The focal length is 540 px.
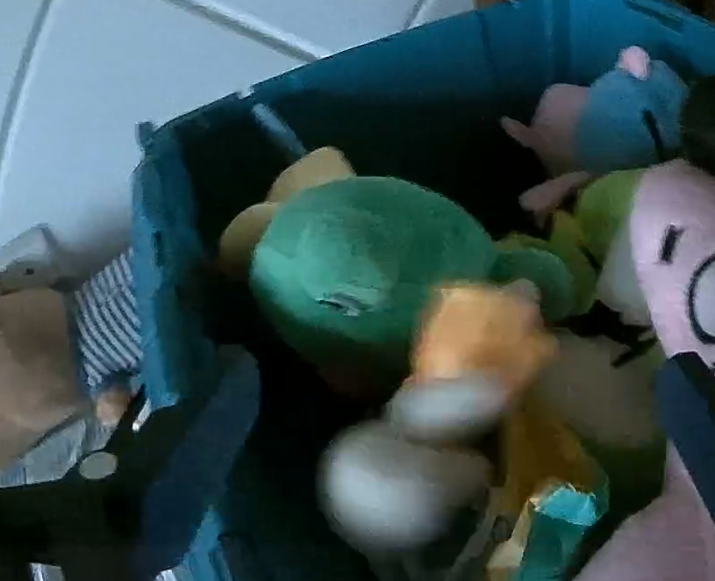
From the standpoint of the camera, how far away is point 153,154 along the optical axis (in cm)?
31.6

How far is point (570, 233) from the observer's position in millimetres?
273

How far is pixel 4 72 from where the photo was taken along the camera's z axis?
0.434 meters

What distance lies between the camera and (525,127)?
419mm

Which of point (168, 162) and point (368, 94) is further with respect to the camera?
point (368, 94)

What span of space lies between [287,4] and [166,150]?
0.305 metres

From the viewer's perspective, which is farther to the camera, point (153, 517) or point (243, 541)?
point (243, 541)

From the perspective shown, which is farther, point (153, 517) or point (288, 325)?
point (288, 325)

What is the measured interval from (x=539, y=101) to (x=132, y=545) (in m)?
0.477

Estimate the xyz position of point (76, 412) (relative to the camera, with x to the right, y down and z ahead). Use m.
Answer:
(-0.340, 0.156, 0.577)

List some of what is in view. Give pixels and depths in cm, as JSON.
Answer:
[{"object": "blue bin", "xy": [421, 60], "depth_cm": 39.3}, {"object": "small blue mouse plush", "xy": [623, 104], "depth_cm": 29.2}, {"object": "green plush", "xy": [360, 270], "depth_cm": 18.9}]

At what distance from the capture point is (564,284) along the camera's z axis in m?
0.239

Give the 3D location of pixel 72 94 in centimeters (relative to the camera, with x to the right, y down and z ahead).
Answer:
(-30.9, -18.8, 48.5)

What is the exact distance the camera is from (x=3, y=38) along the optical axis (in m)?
0.413

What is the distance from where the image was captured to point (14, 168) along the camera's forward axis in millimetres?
497

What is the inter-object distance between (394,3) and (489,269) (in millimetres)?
493

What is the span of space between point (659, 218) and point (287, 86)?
0.294m

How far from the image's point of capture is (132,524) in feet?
0.233
